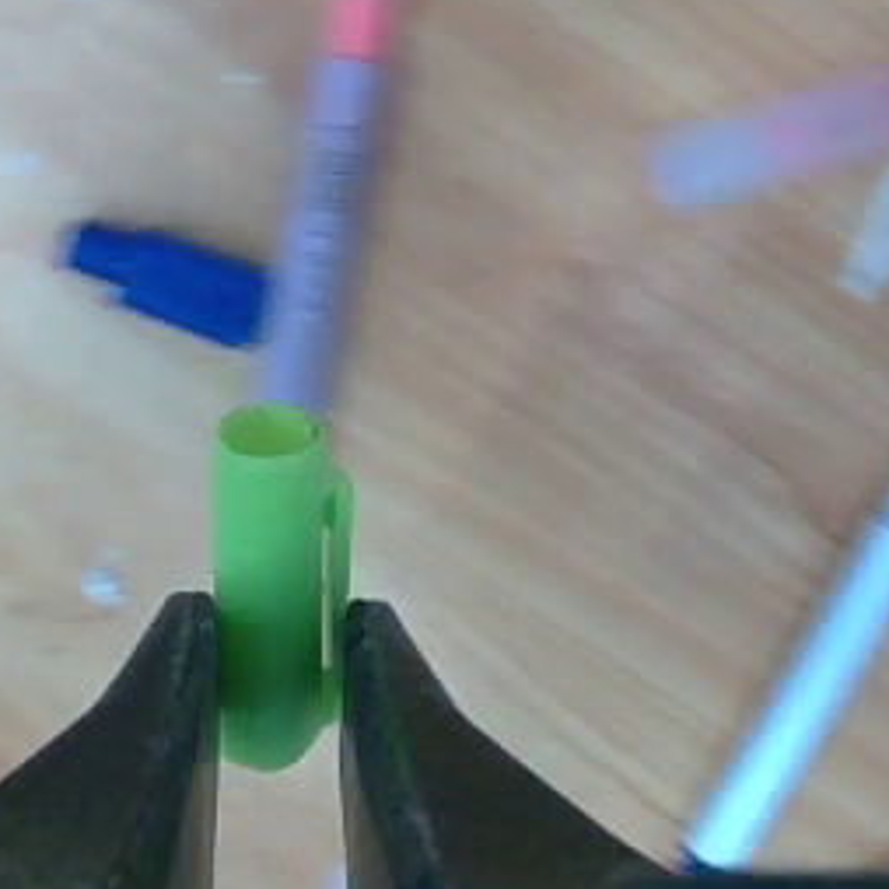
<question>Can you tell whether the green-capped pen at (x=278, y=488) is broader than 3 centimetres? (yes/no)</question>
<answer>No</answer>
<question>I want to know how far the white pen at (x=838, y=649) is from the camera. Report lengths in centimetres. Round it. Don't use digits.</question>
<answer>Twenty-two centimetres</answer>
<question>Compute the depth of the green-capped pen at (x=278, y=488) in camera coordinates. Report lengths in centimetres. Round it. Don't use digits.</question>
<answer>Thirteen centimetres</answer>
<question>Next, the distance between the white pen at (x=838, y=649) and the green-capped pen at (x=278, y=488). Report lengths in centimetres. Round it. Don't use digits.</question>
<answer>Thirteen centimetres</answer>
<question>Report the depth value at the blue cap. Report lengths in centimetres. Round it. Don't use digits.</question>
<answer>Twenty-two centimetres</answer>
